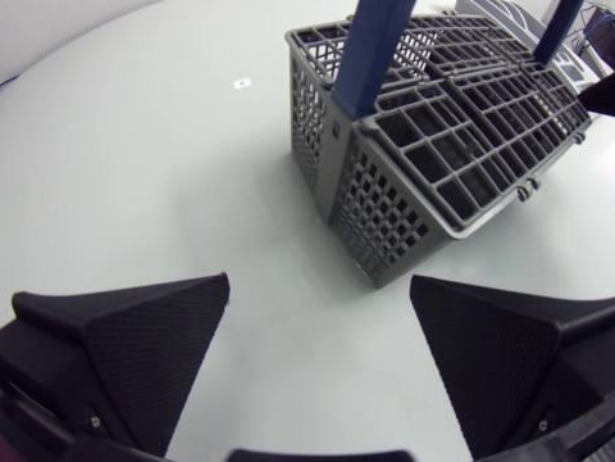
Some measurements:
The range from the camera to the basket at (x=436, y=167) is 10.7 centimetres.
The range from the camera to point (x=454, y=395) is 7.2 centimetres.
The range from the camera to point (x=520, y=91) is 14.2 centimetres.
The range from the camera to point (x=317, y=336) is 19.4 centimetres.
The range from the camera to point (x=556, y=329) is 3.7 centimetres.
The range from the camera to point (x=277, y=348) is 19.0 centimetres.
